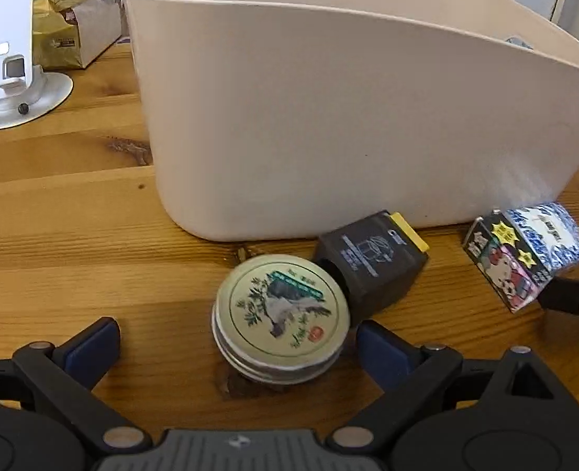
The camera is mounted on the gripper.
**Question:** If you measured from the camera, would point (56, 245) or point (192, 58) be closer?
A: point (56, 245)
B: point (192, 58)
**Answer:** B

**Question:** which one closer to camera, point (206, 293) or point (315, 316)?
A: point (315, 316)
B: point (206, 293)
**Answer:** A

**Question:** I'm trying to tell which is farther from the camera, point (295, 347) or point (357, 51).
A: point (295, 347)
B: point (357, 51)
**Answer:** A

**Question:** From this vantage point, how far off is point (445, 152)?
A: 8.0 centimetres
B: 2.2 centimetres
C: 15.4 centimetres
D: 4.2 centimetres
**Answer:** C

